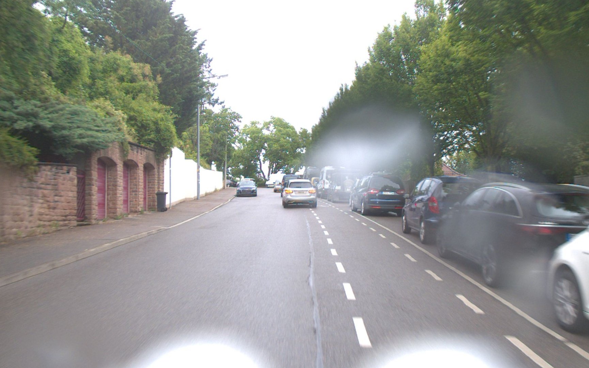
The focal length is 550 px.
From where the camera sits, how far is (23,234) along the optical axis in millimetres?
14091

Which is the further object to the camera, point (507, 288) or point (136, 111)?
point (136, 111)

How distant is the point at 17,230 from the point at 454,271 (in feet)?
34.8

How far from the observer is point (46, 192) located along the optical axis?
1537cm

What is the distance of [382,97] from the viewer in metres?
23.1

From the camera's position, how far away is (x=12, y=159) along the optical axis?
1302 centimetres

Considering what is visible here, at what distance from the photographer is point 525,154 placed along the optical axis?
2156cm

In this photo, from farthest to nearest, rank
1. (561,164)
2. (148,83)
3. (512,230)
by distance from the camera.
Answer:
(148,83) → (561,164) → (512,230)

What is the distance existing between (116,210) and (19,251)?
33.9ft

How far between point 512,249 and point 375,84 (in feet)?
52.5

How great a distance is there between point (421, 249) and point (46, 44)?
29.8 feet

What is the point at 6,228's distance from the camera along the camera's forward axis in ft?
43.5

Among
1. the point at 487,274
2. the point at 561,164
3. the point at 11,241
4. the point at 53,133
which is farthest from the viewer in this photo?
the point at 561,164

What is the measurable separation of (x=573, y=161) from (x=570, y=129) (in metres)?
7.26

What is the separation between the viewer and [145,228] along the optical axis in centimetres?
1703

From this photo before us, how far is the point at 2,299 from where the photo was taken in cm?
740

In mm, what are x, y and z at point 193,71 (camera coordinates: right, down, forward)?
(-6571, -6969, 35923)

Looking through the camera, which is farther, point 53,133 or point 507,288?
point 53,133

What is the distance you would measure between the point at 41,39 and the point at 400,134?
18163 mm

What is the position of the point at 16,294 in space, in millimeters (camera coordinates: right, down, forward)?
(-3810, 1444, 7684)

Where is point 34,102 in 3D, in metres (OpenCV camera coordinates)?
(-7.43, -2.22, 15.94)

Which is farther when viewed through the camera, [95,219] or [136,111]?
[136,111]

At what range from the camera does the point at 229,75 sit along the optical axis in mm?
41830
